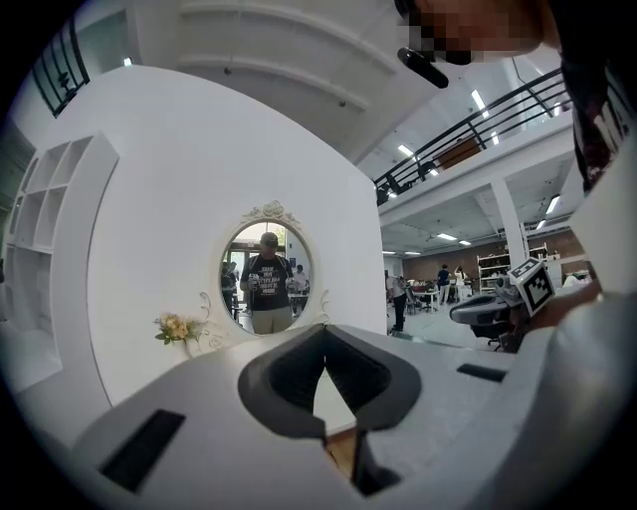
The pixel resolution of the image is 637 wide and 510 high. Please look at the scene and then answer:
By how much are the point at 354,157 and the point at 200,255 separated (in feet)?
17.664

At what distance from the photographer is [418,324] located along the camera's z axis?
11.723ft

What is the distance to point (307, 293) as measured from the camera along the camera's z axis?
2.490 ft

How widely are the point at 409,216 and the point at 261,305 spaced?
11.705 ft

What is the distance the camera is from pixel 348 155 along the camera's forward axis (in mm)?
4727

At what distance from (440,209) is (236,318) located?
3.763m

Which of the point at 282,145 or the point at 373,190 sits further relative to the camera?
the point at 373,190

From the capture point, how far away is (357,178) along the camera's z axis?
3.640 ft

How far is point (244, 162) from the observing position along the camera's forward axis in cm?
69.4

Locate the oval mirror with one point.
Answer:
(267, 278)

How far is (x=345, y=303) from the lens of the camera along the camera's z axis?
83.7 centimetres

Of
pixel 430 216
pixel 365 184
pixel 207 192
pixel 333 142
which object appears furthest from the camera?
pixel 333 142

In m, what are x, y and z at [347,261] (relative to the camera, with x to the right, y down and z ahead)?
(0.169, 0.053, 0.900)

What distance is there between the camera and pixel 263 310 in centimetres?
65.4

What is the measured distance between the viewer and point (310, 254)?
785mm

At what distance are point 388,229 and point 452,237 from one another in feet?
10.130

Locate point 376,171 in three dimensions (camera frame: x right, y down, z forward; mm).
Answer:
(2335, -3342, 5541)

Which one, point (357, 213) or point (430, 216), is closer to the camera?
point (357, 213)
